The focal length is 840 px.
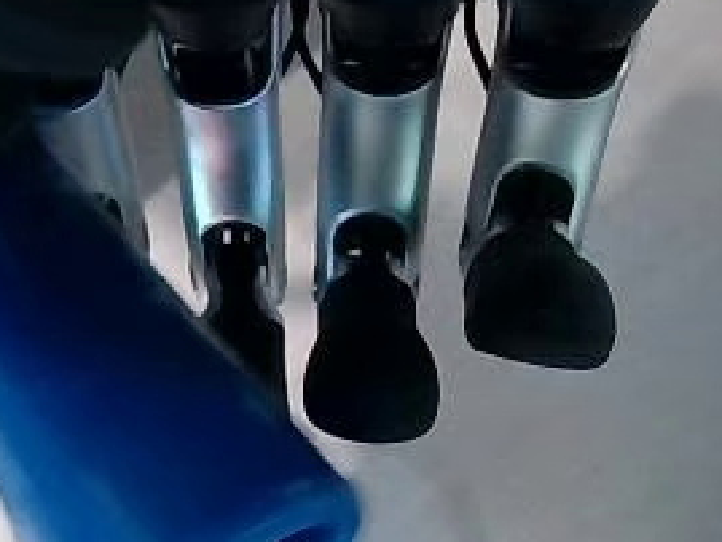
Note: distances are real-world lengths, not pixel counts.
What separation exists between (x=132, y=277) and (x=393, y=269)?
5.7 cm

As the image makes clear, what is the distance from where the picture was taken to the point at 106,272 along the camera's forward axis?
9.6 centimetres

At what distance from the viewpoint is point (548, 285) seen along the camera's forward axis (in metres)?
0.13

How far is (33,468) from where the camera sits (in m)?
0.09

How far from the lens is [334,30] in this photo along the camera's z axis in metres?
0.13

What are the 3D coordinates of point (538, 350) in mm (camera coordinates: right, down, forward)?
(26, 12, 130)

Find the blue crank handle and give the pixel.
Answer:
[111,460]

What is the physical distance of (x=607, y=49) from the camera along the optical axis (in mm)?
124

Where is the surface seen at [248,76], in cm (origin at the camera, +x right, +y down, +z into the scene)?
(-1.6, -2.6, 12.6)

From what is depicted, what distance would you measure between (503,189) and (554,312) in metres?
0.02

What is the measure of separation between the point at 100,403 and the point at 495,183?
7.6cm

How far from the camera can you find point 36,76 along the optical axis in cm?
7.4

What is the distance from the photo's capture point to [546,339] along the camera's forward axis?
0.422ft

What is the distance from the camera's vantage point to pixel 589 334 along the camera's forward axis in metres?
0.13
